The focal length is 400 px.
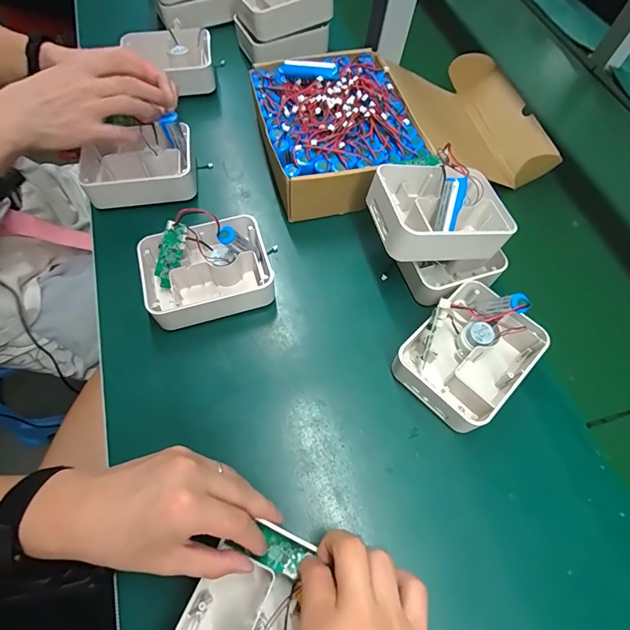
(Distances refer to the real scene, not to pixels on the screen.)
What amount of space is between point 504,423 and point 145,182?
463 millimetres

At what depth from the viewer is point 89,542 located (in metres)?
0.25

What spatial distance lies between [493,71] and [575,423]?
1.688ft

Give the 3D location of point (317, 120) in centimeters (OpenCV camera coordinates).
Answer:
(0.3, -22.4, 45.9)

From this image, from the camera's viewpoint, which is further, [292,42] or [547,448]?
[292,42]

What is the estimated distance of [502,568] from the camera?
330mm

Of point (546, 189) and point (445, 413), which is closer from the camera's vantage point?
point (445, 413)

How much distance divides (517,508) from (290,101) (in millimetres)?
488

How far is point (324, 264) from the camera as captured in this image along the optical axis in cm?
47.1

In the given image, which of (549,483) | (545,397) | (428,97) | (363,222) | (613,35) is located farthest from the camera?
(613,35)

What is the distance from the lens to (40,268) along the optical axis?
1.964 ft

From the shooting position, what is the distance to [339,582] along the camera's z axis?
0.807ft

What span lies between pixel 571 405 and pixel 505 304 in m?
0.13

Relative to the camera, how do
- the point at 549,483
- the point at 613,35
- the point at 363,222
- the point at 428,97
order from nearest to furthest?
the point at 549,483 < the point at 363,222 < the point at 428,97 < the point at 613,35

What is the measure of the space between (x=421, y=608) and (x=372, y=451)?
5.39 inches

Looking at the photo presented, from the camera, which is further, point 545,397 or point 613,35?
point 613,35

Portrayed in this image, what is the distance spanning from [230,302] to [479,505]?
0.974ft

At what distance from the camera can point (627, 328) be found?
469 mm

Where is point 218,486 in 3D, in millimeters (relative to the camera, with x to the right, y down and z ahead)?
(-68, 122, 282)

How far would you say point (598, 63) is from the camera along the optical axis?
0.69 meters

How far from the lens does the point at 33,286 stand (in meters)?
0.58

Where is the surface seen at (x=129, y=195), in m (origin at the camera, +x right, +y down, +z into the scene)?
(-0.220, -0.143, 0.473)

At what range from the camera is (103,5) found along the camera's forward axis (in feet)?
3.63
